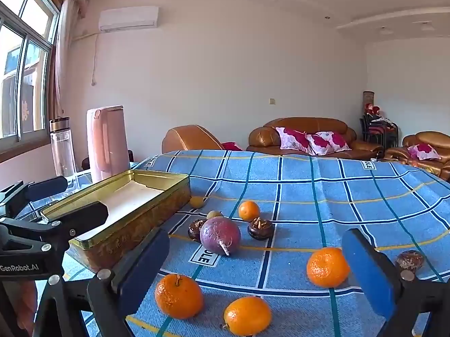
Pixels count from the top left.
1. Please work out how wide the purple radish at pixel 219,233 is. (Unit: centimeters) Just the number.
5.1
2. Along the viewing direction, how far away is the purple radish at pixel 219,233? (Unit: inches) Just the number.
9.6
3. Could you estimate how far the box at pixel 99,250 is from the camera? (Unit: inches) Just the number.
7.6
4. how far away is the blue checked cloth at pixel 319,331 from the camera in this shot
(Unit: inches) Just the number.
5.5
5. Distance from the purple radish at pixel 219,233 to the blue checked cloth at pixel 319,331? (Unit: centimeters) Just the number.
16.0
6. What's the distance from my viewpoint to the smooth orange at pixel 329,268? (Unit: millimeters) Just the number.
186
